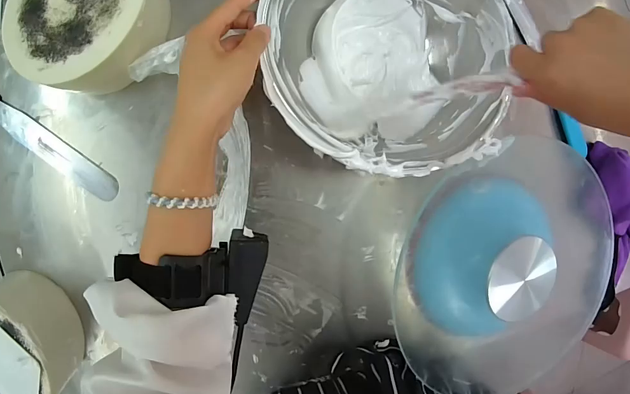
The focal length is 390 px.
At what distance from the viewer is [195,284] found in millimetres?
251

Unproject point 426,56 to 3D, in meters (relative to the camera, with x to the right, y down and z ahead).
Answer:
(0.117, -0.153, 0.388)

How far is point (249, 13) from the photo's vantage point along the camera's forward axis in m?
0.29

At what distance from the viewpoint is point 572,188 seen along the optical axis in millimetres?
376

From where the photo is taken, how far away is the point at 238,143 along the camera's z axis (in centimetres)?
36.2

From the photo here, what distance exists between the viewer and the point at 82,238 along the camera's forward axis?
0.37 metres

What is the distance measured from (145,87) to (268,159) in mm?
157

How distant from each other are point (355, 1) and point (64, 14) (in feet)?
0.89

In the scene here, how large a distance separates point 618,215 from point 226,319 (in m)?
0.50

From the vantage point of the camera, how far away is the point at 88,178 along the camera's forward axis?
36.5 cm

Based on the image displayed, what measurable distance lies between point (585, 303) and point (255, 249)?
404 millimetres

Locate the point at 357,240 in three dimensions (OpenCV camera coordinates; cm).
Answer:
(4.5, 4.6, 41.7)

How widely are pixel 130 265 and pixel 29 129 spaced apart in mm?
244

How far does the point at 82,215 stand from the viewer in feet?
1.21

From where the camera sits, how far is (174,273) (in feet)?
0.79

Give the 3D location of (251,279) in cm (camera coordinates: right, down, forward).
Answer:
(-4.8, 6.1, 28.5)

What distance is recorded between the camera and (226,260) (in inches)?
10.80
